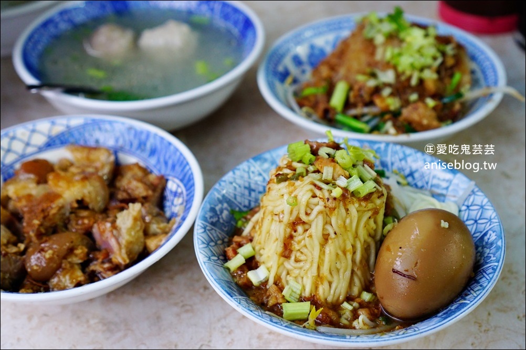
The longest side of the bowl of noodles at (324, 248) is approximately 0.153 m.
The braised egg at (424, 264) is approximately 0.043 m in width.
